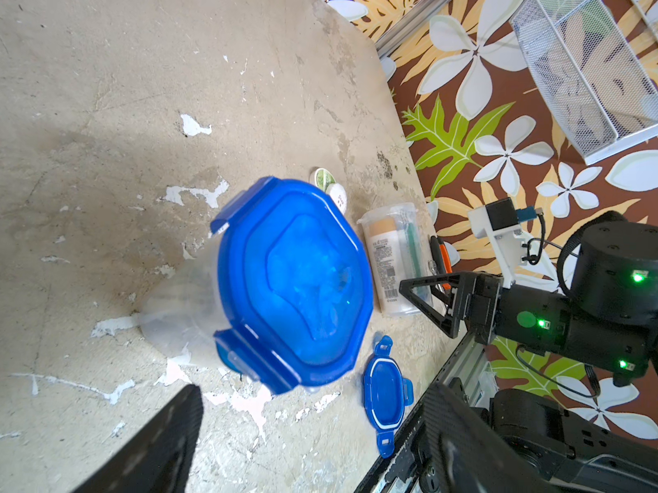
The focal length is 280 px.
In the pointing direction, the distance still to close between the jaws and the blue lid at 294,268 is 3.5 cm.
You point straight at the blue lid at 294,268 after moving 1.0 cm to the left and 2.8 cm up.
